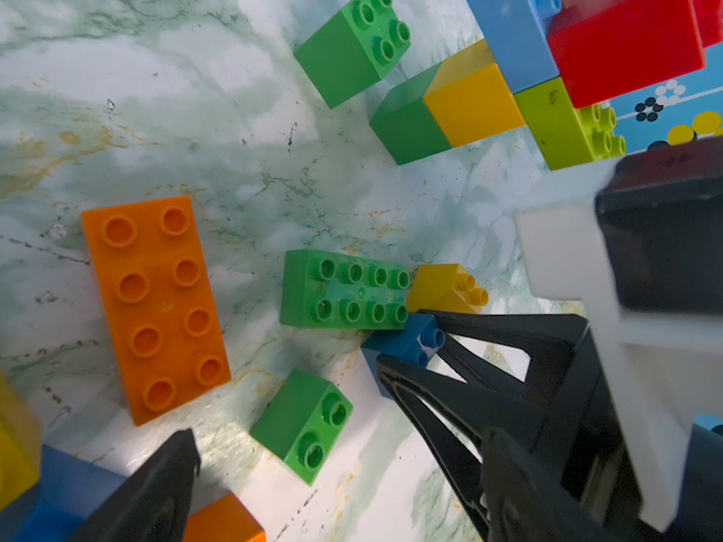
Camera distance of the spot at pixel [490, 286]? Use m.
0.290 m.
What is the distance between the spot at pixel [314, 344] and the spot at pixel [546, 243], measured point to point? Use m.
0.113 m.
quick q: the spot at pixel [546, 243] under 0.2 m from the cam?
Yes.
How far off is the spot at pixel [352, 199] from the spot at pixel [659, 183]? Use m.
0.135 m.
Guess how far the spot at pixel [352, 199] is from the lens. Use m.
0.196 m.
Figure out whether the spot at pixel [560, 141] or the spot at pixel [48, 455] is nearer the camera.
The spot at pixel [48, 455].
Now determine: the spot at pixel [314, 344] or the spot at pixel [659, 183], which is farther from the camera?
The spot at pixel [314, 344].
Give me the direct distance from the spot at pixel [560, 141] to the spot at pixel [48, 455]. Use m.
0.217 m.
